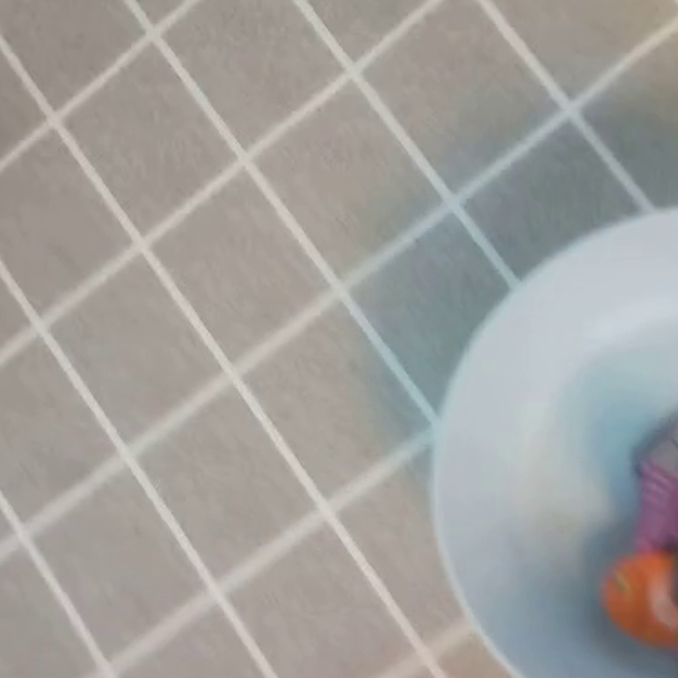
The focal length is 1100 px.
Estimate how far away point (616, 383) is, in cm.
28.1
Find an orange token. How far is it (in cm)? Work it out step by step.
Position in the image: (638, 585)
Endpoints: (636, 553), (644, 640)
Apparent span = sqrt((644 - 636)^2 + (640 - 553)^2) = 87 px
Physical span: about 2.1 cm
Depth = focal length * physical span / apparent span = 1100 * 2.1 / 87 = 26.6 cm
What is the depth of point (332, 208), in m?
0.306
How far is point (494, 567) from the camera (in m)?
0.260
